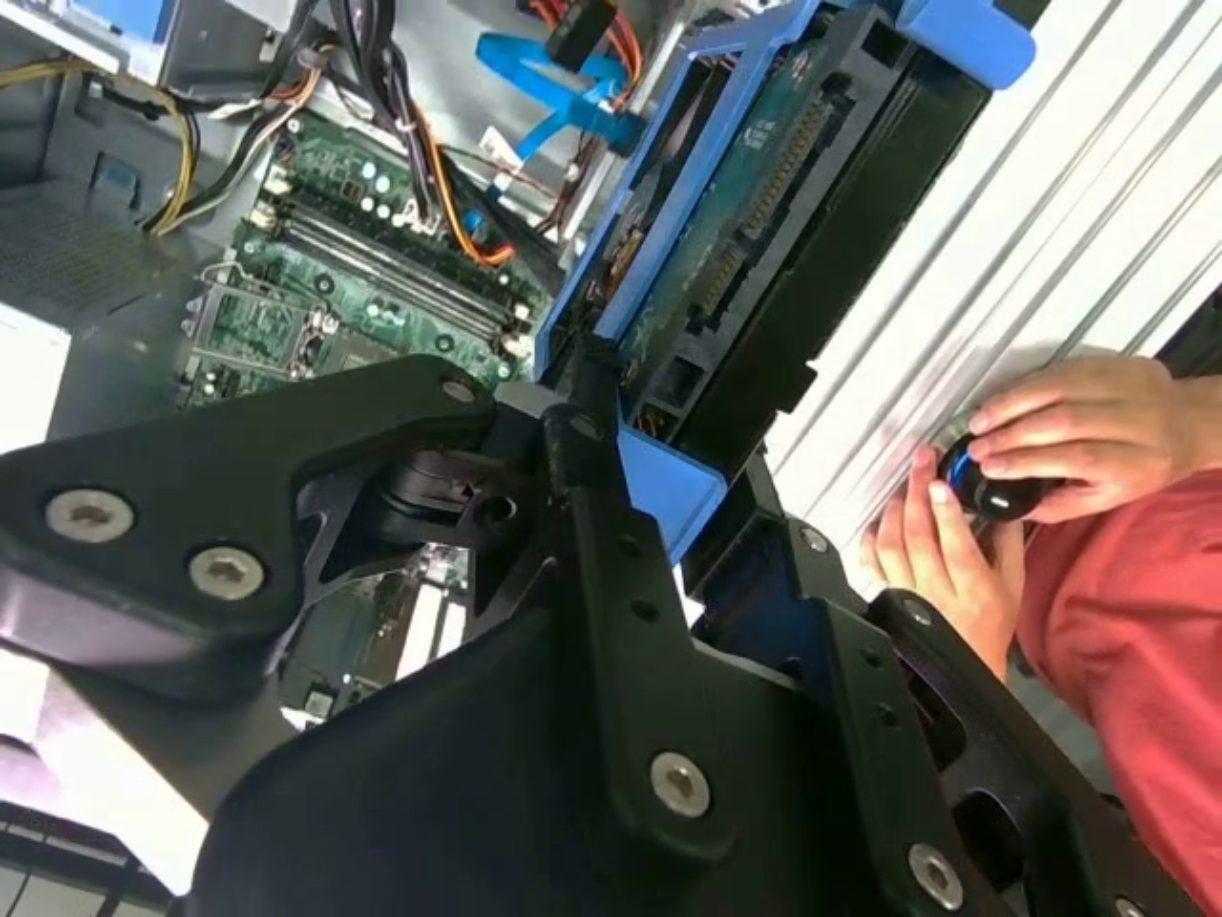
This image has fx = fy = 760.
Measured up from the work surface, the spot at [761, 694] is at 38.7cm.
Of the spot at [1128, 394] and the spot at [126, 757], the spot at [126, 757] is higher.
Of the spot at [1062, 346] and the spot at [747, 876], the spot at [747, 876] is higher.
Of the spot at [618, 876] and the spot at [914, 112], the spot at [618, 876] is higher.
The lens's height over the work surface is 45.0cm.
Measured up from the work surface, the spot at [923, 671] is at 37.1cm.
